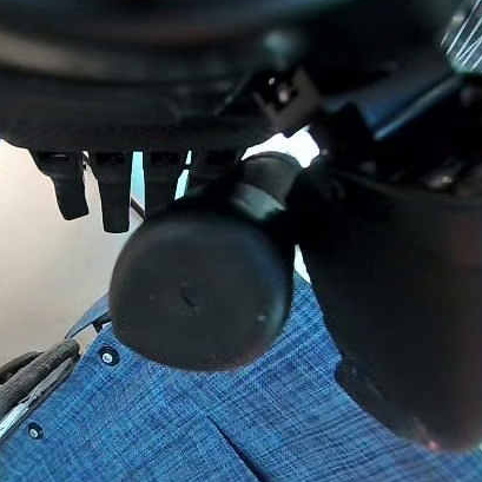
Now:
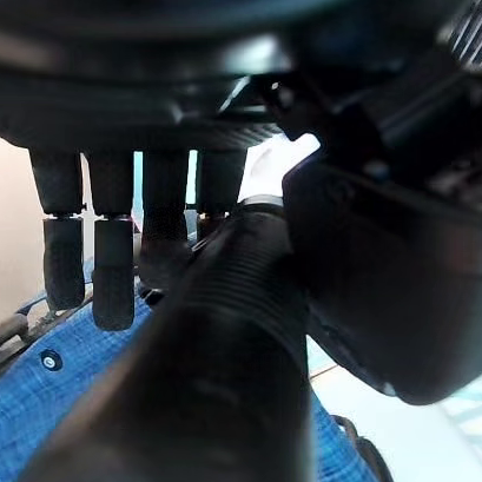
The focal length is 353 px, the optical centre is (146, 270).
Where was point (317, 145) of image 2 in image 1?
on the gripper
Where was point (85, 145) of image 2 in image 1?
on the gripper
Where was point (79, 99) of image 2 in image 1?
on the gripper
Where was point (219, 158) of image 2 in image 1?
on the gripper
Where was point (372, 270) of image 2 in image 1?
on the gripper
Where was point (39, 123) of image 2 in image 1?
on the gripper
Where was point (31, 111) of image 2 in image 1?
on the gripper
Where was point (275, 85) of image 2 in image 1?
on the gripper
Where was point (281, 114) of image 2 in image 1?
on the gripper
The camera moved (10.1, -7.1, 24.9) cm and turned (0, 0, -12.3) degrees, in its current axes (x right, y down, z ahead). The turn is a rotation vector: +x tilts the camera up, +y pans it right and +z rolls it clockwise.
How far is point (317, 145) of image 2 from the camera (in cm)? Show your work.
Match in image 1: it moves with the camera, so can't triangulate
Depth ≈ 6.3 cm
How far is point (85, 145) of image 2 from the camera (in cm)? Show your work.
Match in image 1: it moves with the camera, so can't triangulate
Depth ≈ 7.7 cm
